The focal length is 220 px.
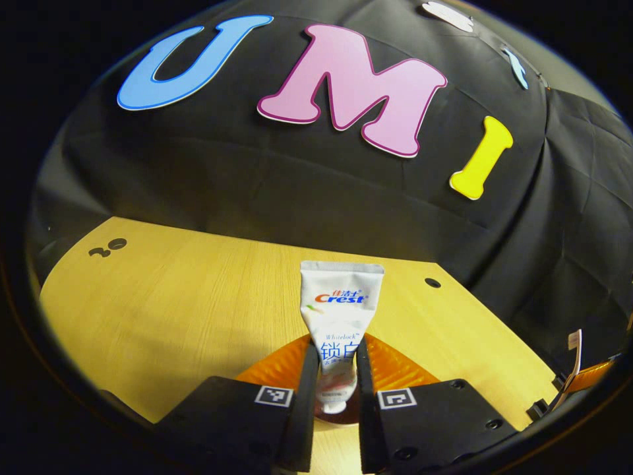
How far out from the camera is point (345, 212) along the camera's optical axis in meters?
0.493

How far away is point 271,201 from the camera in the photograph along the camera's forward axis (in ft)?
1.494

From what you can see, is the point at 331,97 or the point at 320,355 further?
the point at 331,97

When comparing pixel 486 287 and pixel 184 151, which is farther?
pixel 486 287

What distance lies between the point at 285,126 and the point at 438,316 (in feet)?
1.816

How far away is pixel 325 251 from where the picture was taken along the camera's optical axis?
54.4 centimetres

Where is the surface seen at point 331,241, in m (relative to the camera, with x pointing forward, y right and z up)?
(0.537, 0.038, -0.010)

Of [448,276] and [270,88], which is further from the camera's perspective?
[448,276]

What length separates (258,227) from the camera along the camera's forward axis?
488 millimetres

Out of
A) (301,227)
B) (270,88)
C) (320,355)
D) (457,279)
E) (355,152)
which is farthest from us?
(457,279)

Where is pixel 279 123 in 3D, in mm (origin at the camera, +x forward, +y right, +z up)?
(354, -78, 251)

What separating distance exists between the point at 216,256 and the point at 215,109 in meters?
0.343

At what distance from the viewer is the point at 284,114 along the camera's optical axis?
1.124ft

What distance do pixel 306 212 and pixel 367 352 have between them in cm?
40.5

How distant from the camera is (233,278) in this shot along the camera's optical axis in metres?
0.357

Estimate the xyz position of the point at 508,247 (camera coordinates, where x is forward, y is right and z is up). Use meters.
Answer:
(0.557, 0.723, -0.039)

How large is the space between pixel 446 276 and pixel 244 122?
2.404 feet

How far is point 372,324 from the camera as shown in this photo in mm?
327

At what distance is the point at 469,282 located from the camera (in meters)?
0.688

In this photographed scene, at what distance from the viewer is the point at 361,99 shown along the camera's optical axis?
0.336 meters

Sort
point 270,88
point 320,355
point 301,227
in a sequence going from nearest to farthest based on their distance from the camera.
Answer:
point 320,355
point 270,88
point 301,227

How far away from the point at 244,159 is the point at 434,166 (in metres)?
0.440

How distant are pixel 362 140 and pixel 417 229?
12.53 inches
